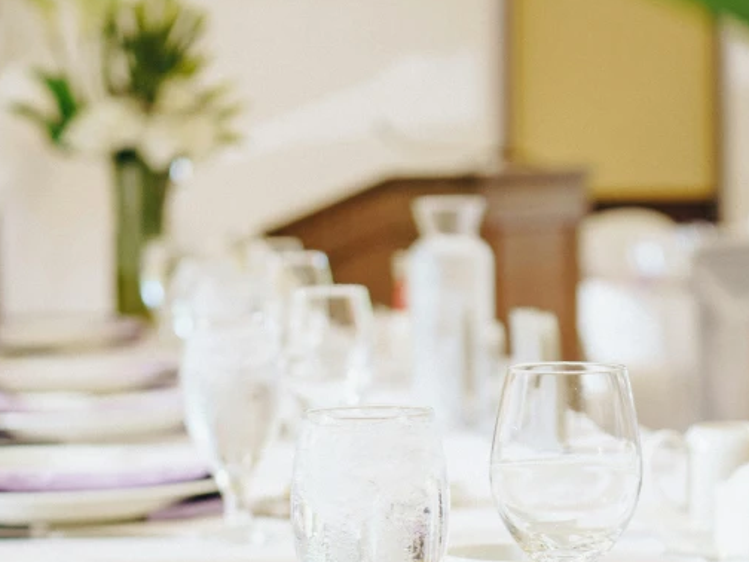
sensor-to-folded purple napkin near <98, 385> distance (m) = 2.79
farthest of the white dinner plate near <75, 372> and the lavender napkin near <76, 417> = white dinner plate
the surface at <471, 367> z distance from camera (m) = 2.44
